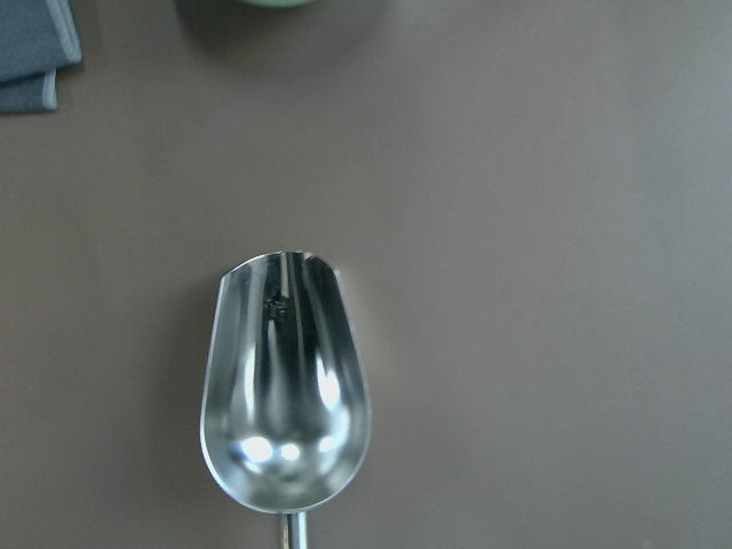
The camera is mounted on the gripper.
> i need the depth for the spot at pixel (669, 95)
around 31.2 centimetres
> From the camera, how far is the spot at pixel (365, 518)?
around 34.2 centimetres
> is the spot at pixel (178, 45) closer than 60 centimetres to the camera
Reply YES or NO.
YES
